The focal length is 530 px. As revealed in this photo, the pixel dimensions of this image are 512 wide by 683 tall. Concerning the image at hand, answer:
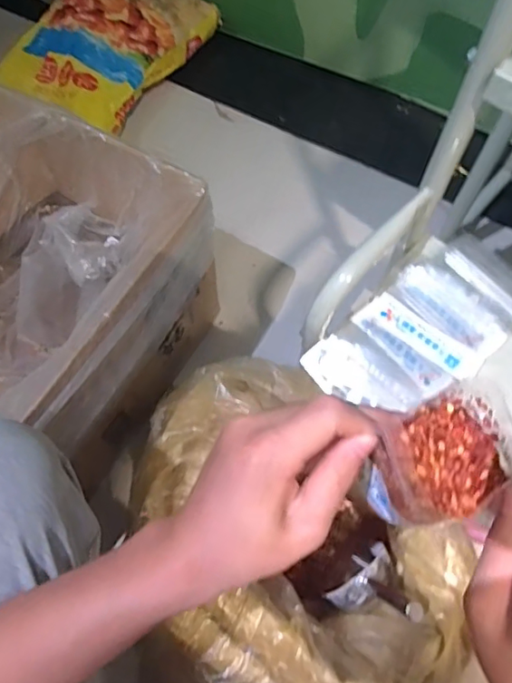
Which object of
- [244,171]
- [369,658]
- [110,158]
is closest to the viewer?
[369,658]

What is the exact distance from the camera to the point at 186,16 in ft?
3.583

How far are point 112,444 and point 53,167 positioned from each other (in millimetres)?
397

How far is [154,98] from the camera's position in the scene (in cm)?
109.8

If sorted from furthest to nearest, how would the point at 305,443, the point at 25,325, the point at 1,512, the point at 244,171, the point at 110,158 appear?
the point at 244,171 > the point at 25,325 > the point at 110,158 > the point at 1,512 > the point at 305,443

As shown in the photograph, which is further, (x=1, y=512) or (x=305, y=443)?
(x=1, y=512)

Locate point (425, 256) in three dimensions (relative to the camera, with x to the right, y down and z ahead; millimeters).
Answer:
(199, -101, 635)

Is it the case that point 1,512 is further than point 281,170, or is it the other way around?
point 281,170

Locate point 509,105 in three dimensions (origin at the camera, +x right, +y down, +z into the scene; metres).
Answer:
(0.202, -0.188, 0.425)

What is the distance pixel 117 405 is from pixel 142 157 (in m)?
0.302

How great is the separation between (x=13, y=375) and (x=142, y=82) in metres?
0.621

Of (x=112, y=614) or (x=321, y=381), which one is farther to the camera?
(x=321, y=381)

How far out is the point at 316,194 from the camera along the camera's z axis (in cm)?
99.0

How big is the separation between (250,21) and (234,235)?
0.525 meters

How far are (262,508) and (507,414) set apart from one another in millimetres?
390

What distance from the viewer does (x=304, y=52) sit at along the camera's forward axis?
112.6 centimetres

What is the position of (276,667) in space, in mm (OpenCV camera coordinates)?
(18, 302, 523)

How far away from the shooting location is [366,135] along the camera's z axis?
1.094m

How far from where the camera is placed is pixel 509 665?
26.0cm

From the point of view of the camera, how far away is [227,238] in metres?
0.951

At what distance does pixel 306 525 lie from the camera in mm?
279

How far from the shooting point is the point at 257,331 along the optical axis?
35.81 inches

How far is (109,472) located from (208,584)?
56.2 cm
